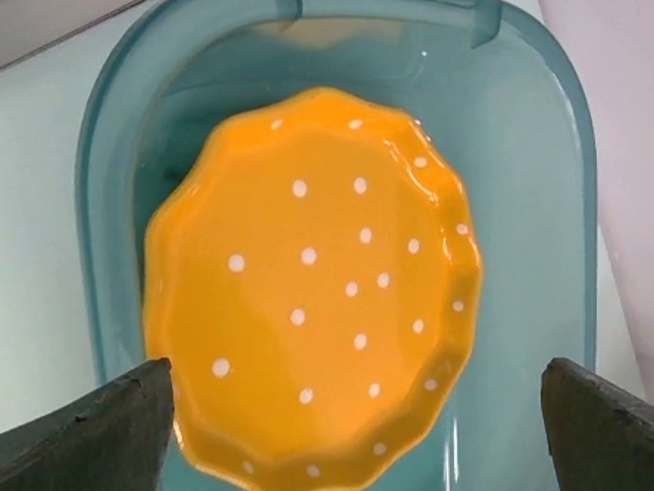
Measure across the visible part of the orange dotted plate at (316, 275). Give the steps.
Physical size ≈ 19.0 cm
Edge pixels: (268, 107), (356, 488)
Apparent size = √((356 − 268)² + (488 − 107)²) = 391 px
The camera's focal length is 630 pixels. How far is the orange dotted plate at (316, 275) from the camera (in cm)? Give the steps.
Distance = focal length × physical size ÷ apparent size = 630 × 19.0 ÷ 391 = 30.6 cm
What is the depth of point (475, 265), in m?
0.36
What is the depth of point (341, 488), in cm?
31.7
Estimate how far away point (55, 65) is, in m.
0.24
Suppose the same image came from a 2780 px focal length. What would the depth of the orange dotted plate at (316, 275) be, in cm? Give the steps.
Distance = focal length × physical size ÷ apparent size = 2780 × 19.0 ÷ 391 = 135.1 cm
